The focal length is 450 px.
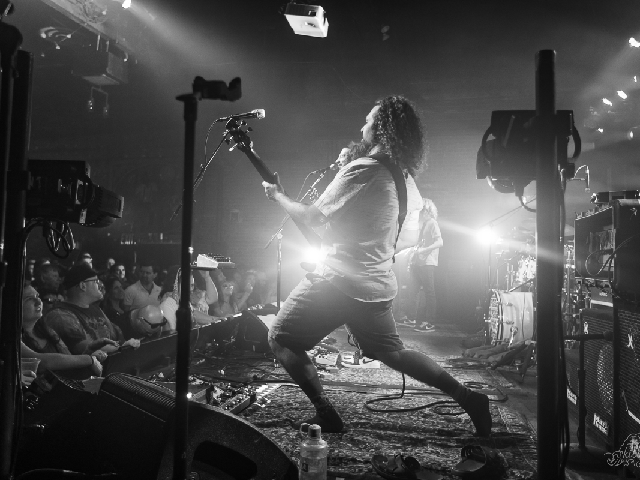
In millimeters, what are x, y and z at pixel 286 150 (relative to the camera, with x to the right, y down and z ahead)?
(-713, -1905, 9550)

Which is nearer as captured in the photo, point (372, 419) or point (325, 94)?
point (372, 419)

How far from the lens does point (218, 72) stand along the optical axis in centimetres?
824

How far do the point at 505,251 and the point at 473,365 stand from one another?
249 cm

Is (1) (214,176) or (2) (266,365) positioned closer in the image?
(2) (266,365)

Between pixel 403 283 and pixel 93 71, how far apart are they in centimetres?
628

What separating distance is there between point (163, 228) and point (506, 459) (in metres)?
9.08

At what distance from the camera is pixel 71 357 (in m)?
3.40

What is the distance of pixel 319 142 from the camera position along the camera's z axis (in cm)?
943

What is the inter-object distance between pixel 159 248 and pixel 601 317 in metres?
8.40

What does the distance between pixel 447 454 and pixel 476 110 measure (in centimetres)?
759

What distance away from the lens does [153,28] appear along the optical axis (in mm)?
6696

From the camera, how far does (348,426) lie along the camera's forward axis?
106 inches

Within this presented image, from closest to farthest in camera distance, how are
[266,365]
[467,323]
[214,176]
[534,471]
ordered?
[534,471] → [266,365] → [467,323] → [214,176]

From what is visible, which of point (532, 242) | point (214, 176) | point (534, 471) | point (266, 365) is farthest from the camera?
point (214, 176)

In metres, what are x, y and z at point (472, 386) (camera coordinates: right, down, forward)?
(1.30, 1.25, 3.82)

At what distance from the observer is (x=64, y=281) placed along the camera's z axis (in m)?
4.07

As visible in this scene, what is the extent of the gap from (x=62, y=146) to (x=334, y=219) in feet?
34.5

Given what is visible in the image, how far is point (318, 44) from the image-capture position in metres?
7.20

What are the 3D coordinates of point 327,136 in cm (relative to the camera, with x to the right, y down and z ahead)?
(15, -216, 938)

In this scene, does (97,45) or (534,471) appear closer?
(534,471)

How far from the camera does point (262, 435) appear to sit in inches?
64.7

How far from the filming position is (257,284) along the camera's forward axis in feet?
27.6
